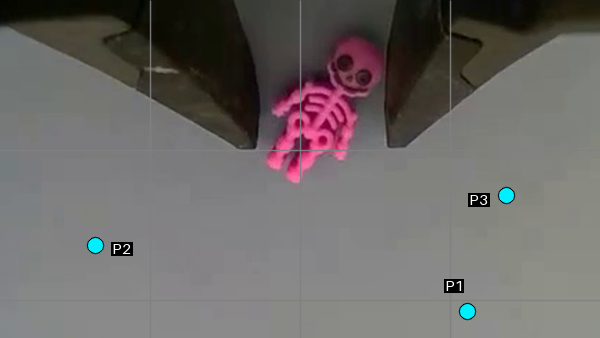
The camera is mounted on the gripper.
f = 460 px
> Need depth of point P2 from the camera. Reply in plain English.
Depth: 13.1 centimetres.
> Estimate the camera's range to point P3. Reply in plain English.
About 11.4 centimetres.
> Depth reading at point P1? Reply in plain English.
Point P1 sits about 12.6 centimetres away.
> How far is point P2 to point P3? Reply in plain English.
Around 11.0 centimetres, point to point.
